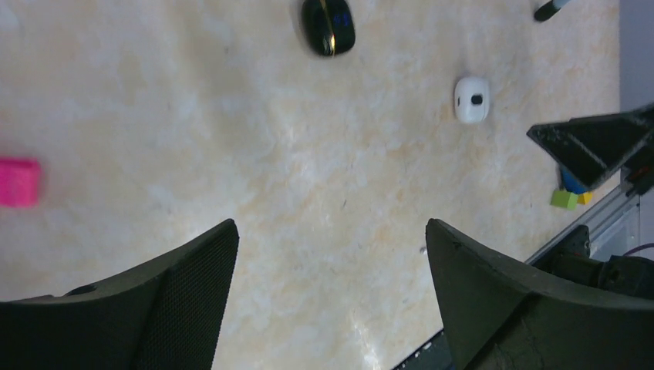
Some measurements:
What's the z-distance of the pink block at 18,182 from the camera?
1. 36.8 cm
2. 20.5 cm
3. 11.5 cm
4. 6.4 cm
2.
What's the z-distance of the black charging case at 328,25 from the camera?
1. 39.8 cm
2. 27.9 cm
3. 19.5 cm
2.
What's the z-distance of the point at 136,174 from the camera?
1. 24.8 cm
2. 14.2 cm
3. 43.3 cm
1.
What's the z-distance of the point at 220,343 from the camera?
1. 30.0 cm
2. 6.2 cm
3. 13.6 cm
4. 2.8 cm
1.
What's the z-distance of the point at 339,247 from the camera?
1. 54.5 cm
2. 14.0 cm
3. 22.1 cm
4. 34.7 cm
4.
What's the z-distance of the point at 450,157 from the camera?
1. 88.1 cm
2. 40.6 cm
2.
